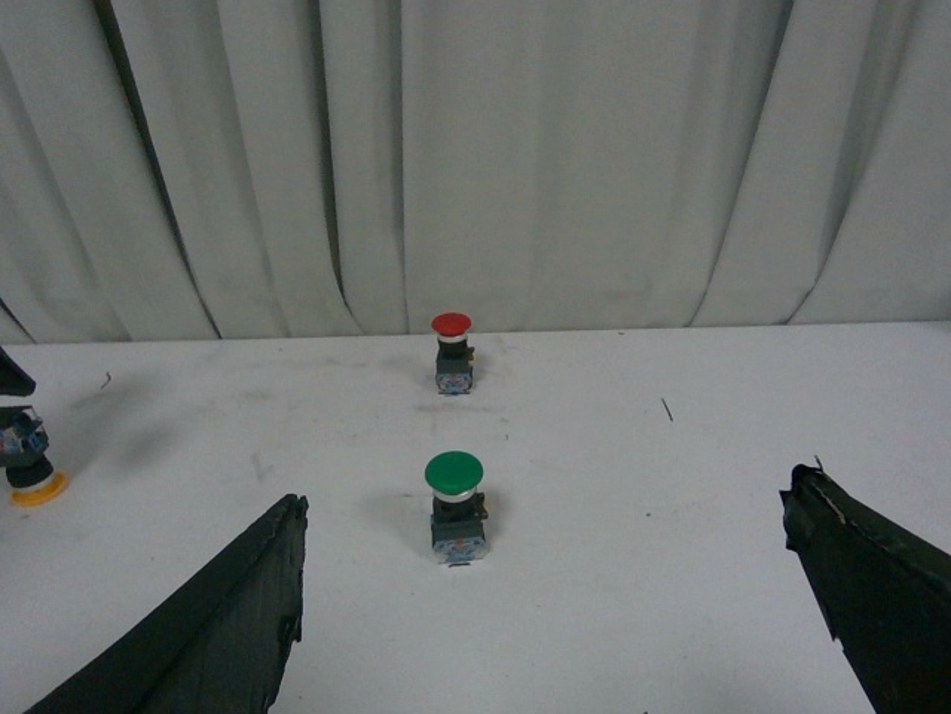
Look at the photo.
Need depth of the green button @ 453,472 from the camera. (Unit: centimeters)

~37.8 centimeters

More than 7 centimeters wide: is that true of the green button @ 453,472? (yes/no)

no

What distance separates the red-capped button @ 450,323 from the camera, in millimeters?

~568 millimeters

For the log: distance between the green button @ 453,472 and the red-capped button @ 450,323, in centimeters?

~21.9 centimeters

